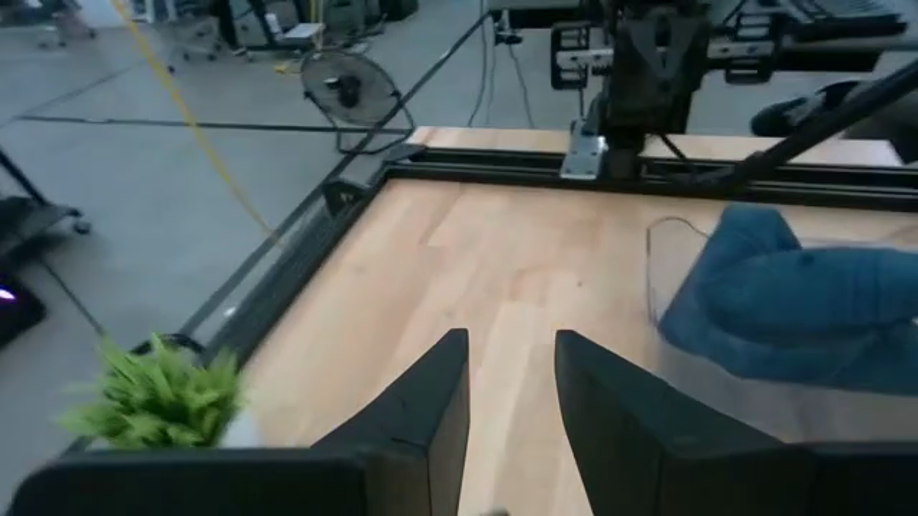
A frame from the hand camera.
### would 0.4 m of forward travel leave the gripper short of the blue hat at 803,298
No.

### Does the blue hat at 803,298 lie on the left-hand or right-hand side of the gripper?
For the blue hat at 803,298, it's right.

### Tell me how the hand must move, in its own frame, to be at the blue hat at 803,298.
The gripper should go 0.228 m to the right, 0.078 m down and 0.197 m forward.

